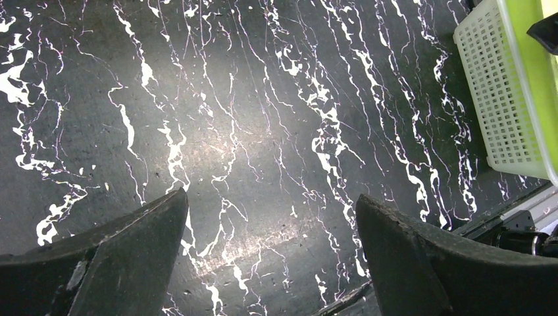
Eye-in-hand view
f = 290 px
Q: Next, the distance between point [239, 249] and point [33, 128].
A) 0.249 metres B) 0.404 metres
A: A)
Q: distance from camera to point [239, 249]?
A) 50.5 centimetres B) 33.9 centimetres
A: B)
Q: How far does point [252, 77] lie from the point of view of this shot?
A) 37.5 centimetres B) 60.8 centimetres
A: A)
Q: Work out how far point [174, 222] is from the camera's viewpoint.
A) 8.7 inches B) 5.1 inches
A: B)
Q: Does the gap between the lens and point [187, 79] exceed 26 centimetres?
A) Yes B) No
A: A)
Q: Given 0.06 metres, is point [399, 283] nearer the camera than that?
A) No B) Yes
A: A)
